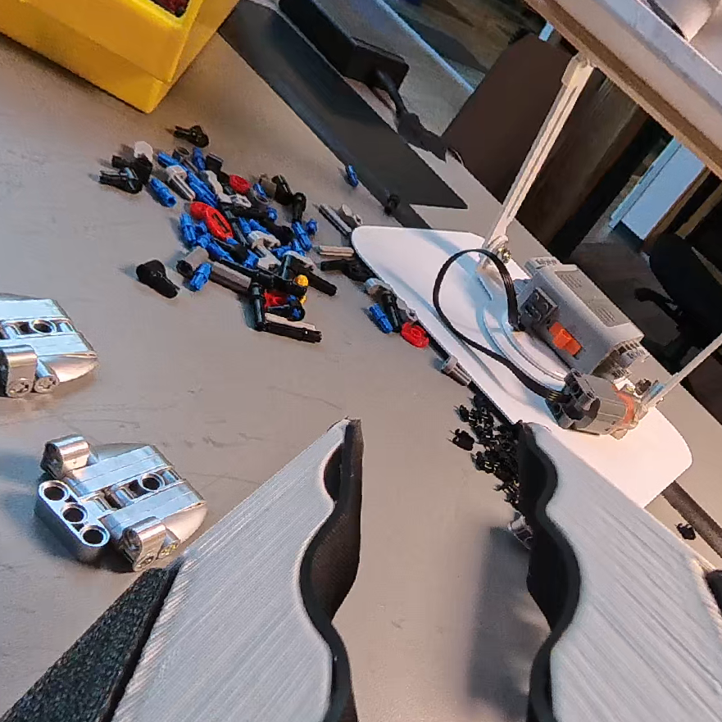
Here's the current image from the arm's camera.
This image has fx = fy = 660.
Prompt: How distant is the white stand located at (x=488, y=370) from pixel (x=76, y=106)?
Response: About 23.0 cm apart.

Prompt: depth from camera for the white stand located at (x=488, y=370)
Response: I'd say 35.9 cm.

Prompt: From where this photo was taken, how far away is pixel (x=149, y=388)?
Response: Its depth is about 23.9 cm.

